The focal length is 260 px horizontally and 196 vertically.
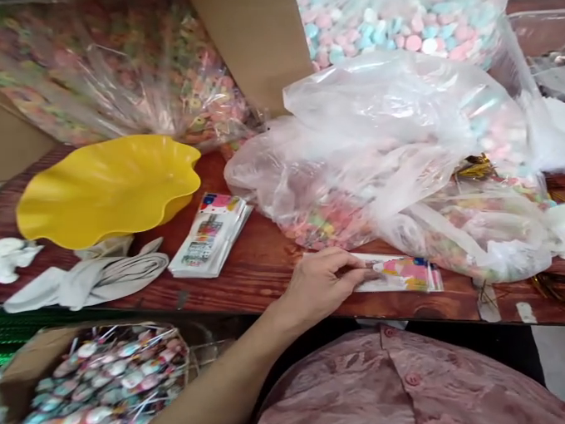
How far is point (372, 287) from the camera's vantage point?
1.077ft

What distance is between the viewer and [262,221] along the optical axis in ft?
1.42

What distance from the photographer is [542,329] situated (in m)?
0.64

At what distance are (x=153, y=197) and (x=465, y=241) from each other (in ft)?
1.68

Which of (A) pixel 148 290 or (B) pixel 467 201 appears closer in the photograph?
(B) pixel 467 201

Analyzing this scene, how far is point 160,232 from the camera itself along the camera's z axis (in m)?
0.48

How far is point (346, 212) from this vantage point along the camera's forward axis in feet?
1.23

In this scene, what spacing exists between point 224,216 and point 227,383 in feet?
0.84

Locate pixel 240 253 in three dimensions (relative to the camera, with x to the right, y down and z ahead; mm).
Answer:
(-57, 82, 412)

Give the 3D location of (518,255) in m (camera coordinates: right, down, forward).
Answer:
(0.262, 0.065, 0.240)

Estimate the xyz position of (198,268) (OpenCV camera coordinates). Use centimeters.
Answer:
(-10.5, 9.8, 37.8)

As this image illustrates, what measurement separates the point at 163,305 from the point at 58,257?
216 millimetres

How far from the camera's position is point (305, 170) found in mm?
331

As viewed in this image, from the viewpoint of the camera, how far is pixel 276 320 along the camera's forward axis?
0.921ft

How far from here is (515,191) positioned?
0.30 meters

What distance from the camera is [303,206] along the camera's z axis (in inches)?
14.54

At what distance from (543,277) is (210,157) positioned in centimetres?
58.9

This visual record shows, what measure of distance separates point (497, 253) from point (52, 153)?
796 mm

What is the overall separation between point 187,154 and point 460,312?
50.1 centimetres
